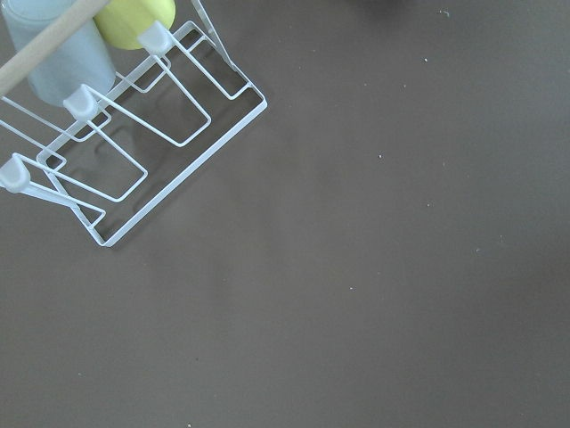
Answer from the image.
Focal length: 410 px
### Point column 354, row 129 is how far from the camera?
about 41.8 cm

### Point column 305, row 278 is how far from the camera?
about 40.1 cm

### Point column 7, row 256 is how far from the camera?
about 44.8 cm

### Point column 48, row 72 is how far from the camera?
about 33.3 cm

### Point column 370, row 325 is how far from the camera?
about 38.6 cm

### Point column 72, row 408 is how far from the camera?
about 41.1 cm

